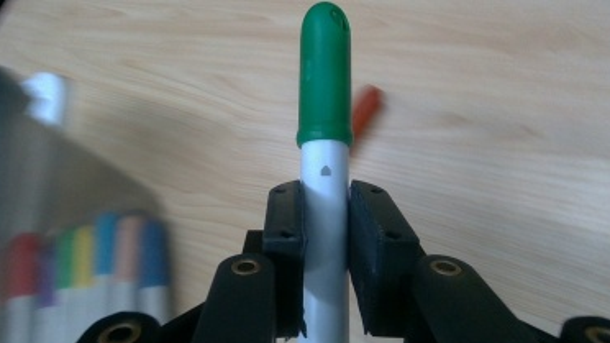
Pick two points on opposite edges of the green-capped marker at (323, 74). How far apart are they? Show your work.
True span ≈ 1.5 cm
Endpoints: (300, 74), (350, 74)
Span in pixels = 350 - 300 = 50 px
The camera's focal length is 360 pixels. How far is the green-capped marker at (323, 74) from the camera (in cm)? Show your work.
Depth = focal length * true span / span in pixels = 360 * 1.5 / 50 = 10.8 cm
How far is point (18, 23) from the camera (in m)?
0.444
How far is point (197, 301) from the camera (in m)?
0.233
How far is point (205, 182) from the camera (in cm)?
26.1
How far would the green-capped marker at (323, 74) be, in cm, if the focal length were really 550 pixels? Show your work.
Depth = focal length * true span / span in pixels = 550 * 1.5 / 50 = 16.5 cm
